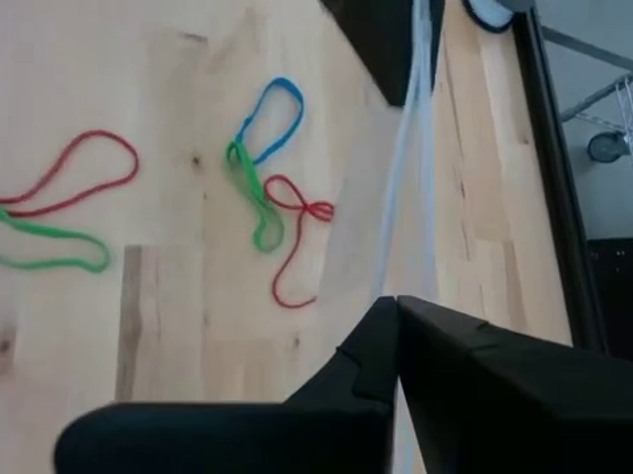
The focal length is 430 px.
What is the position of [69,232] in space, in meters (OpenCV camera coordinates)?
(-0.137, -0.002, 0.249)

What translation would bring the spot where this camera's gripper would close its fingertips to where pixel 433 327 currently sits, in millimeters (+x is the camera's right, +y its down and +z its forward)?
(2, -2, -30)

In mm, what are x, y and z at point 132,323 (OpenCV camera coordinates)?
(-103, 49, 248)

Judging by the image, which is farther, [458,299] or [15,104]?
[458,299]

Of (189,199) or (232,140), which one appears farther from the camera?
(232,140)

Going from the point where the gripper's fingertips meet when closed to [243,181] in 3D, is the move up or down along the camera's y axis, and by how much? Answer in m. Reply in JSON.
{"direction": "up", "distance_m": 0.057}

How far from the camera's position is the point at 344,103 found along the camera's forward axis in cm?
34.0

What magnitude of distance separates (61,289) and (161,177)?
8.4cm

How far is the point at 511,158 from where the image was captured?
395 millimetres

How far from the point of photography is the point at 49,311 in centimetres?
23.6

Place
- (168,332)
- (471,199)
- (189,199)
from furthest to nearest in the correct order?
(471,199) > (189,199) > (168,332)

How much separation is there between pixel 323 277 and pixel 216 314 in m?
0.07

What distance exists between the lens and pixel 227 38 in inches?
12.53

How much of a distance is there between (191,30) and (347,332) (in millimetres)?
238

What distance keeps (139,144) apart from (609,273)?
675mm

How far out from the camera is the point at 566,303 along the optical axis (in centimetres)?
37.1

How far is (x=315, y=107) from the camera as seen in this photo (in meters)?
0.33

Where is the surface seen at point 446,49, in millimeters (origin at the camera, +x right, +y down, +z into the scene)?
(125, -181, 402)

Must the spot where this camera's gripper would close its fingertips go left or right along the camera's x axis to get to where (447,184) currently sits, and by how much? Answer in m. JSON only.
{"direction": "right", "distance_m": 0.092}

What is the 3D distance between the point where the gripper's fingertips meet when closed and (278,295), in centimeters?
17.9

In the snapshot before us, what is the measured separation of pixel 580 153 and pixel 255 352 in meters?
1.75

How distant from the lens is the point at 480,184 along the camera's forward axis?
37.0cm

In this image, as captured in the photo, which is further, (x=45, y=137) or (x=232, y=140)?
(x=232, y=140)

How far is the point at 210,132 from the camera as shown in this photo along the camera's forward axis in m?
0.29

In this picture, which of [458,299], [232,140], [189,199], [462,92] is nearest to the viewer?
[189,199]

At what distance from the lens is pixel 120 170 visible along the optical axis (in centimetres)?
26.7

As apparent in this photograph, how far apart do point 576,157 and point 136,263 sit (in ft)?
5.77
